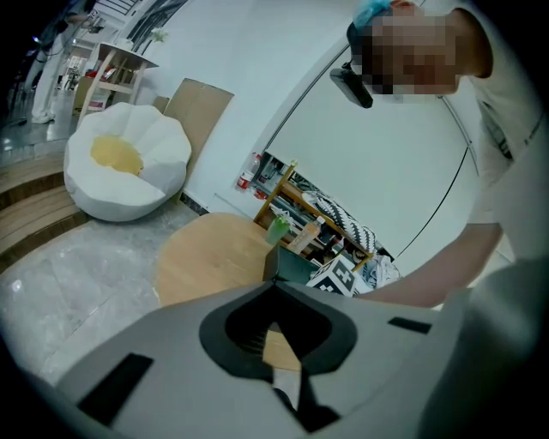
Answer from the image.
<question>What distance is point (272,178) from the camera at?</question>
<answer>Approximately 152.3 centimeters.</answer>
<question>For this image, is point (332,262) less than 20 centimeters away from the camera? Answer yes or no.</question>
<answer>No.</answer>
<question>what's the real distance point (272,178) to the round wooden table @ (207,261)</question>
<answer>Approximately 136.0 centimeters.</answer>
